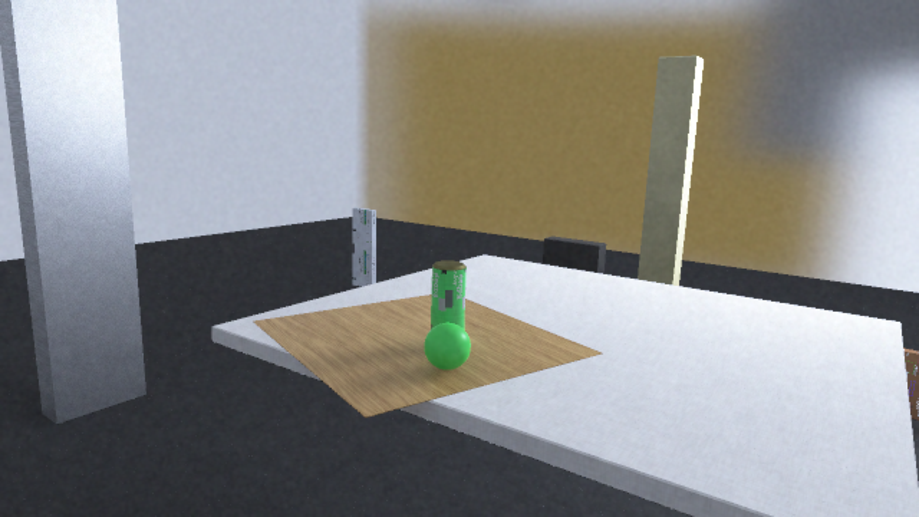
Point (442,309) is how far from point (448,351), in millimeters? 106 millimeters
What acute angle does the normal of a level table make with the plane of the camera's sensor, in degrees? 12 degrees
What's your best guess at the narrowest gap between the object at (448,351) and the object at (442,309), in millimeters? 34 millimeters
